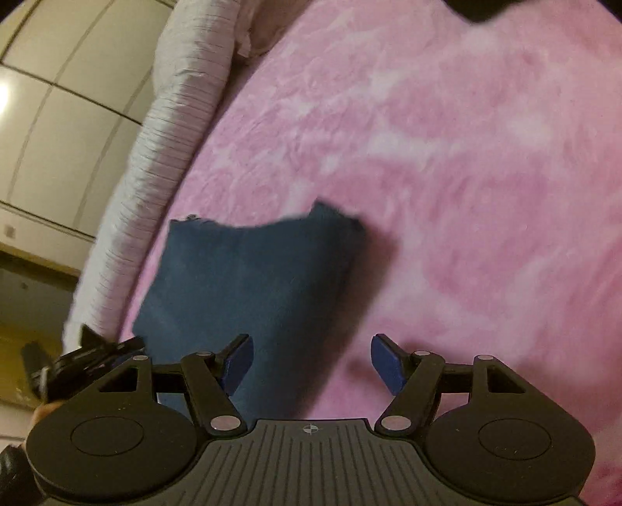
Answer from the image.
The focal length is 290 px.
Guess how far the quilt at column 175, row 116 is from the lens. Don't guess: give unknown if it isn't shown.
48.2 centimetres
